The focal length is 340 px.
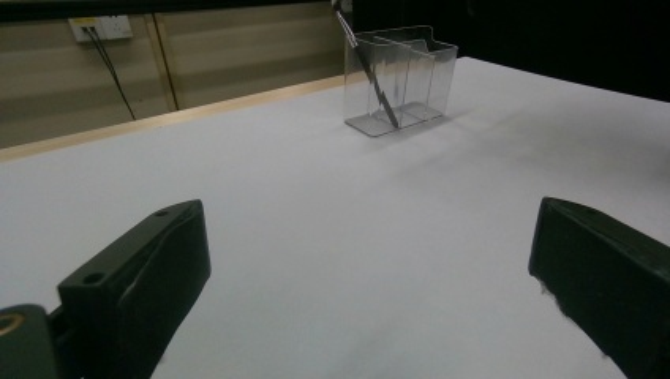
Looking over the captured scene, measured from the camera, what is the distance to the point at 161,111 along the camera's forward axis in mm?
1405

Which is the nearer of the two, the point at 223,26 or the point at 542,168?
the point at 542,168

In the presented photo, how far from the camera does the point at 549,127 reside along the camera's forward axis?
1.386ft

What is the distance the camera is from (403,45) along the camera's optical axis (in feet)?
1.130

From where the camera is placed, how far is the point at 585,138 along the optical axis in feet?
1.309

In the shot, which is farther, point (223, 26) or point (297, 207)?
point (223, 26)

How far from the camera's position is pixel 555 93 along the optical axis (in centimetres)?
52.4

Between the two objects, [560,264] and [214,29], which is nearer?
[560,264]

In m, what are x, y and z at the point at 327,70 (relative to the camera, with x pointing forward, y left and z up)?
(1.827, 0.041, 0.640)

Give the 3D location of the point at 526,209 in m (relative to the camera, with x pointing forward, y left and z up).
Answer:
(0.286, -0.160, -0.016)

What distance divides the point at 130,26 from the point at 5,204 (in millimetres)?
1194

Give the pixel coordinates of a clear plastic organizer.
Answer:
(411, 75)

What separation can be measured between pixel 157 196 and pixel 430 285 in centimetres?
23.2

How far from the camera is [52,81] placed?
113.1 cm

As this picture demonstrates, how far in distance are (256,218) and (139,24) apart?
51.56 inches

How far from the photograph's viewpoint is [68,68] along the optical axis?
3.759 feet

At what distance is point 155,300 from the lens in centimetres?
6.3

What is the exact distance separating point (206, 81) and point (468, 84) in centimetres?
122.7
